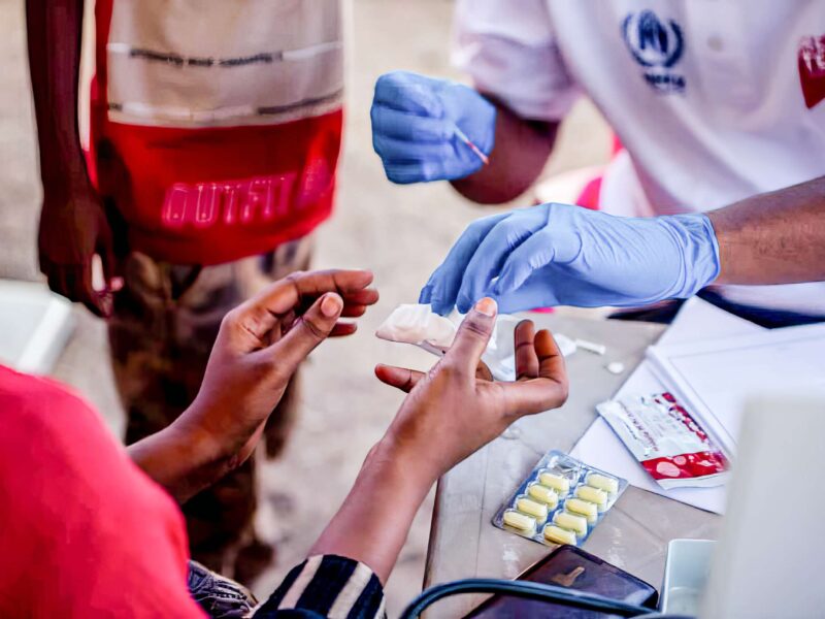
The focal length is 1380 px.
From this vantage point, how far off is pixel (x=125, y=213)? Answer in a sentence.
Answer:
The camera's distance to pixel (x=125, y=213) comes out to 1.199 metres.
Now find how far the red and white bag located at (x=666, y=441) is from the blue latex glove located at (x=574, y=260). Answer in a sentence.
Answer:
Measured in 3D, the distance from the blue latex glove located at (x=574, y=260) to the red and white bag located at (x=666, y=441) is 0.140 metres.
Camera-wise, pixel (x=444, y=449) or the blue latex glove located at (x=574, y=260), which is closer? Answer in a sentence.
Answer:
Of the two, pixel (x=444, y=449) and the blue latex glove located at (x=574, y=260), the one nearest the camera is pixel (x=444, y=449).
Find out if the medicine blister pack located at (x=560, y=500) is farther than 2 metres from the camera
(Y/N)
Answer:
N
Depth to the red and white bag, please. Answer in a sentence.
Answer:
Judging by eye, the red and white bag is 0.950 metres from the camera.
Depth estimate for pixel (x=623, y=19), please. Answer in a sentence.
Answer:
The camera depth at pixel (x=623, y=19) is 1.144 metres.
What distance separates pixel (x=155, y=418) from the camera? Answer in a sentence.
Answer:
In this image, the depth of pixel (x=155, y=418) is roughly 1.307 metres.
I want to know how far pixel (x=623, y=19) is from the medicine blister pack located at (x=560, y=500). Answer in a sentence.
Answer:
The medicine blister pack located at (x=560, y=500) lies at a distance from pixel (x=623, y=19) of about 0.446 metres.
